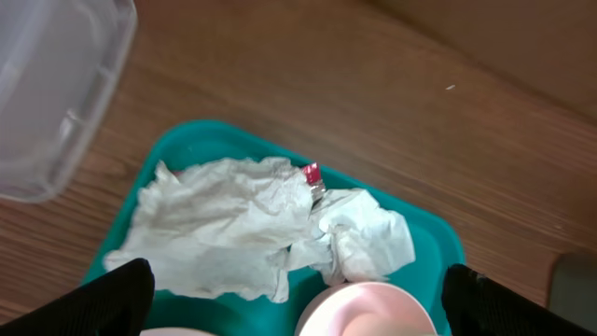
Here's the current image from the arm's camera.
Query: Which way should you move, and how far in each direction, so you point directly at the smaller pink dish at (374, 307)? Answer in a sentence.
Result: Move the gripper 64 mm to the right and 146 mm down.
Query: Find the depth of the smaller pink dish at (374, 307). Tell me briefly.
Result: 255 mm from the camera.
